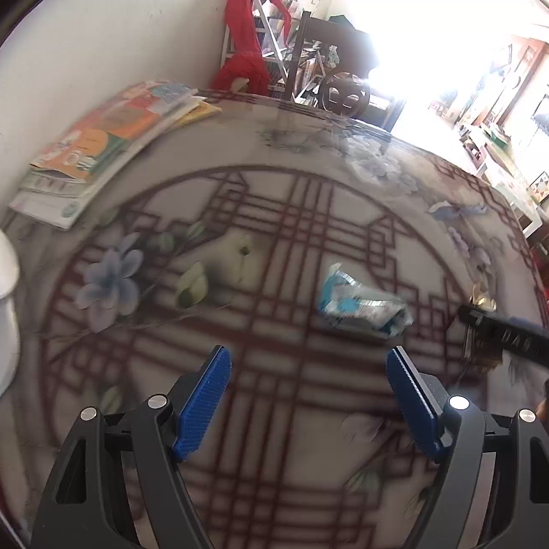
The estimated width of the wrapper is 3.1 centimeters.
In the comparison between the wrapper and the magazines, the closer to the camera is the wrapper.
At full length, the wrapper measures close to 7.2 centimeters.
